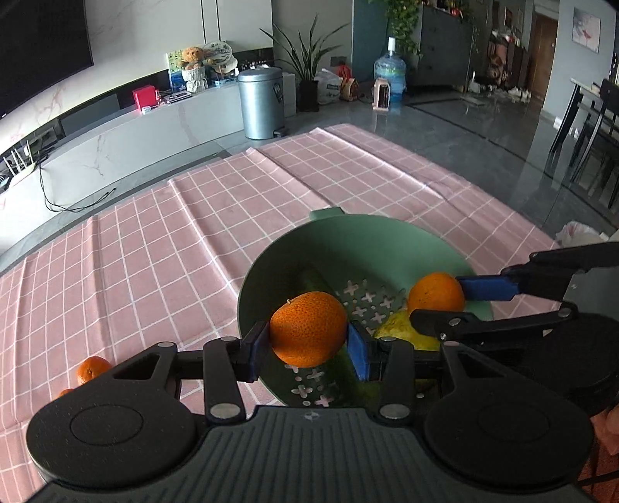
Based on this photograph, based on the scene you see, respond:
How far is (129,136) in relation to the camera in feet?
4.037

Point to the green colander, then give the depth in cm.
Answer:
(371, 236), 27.8 cm

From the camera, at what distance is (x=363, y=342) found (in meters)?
0.114

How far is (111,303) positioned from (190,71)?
5.273 feet

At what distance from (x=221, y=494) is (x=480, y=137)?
2.291 metres

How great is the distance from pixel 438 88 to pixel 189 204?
3.452 metres

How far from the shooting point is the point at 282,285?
25.8 centimetres

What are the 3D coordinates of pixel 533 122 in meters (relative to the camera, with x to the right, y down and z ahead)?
(2.709, -1.663, 2.429)

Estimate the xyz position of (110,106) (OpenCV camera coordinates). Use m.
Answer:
(-1.213, -0.922, 1.249)

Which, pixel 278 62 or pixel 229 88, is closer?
pixel 229 88

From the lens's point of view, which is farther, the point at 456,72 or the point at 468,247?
the point at 456,72

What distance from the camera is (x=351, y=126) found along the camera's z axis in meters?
0.638

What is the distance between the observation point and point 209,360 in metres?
0.086

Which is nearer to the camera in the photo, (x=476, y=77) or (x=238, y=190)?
(x=238, y=190)

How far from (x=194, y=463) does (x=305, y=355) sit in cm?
9.6

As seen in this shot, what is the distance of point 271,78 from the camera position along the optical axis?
1.307 meters

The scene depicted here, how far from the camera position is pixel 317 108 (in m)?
1.882

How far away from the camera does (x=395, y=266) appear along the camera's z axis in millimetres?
286

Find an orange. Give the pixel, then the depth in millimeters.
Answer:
[308,329], 136 millimeters
